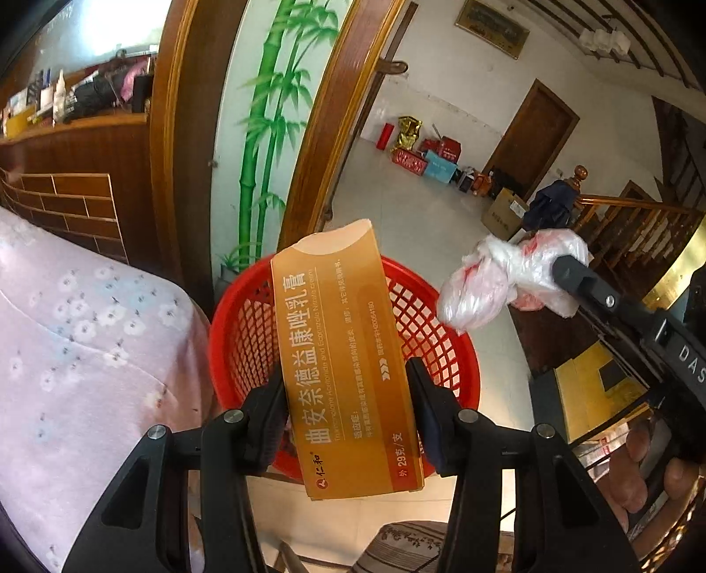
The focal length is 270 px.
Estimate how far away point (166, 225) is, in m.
0.391
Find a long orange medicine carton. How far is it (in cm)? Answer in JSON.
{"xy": [356, 442], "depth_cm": 8.0}
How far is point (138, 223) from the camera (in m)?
0.388
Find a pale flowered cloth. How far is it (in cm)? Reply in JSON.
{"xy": [123, 362], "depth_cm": 14.2}
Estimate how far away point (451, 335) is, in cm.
23.5
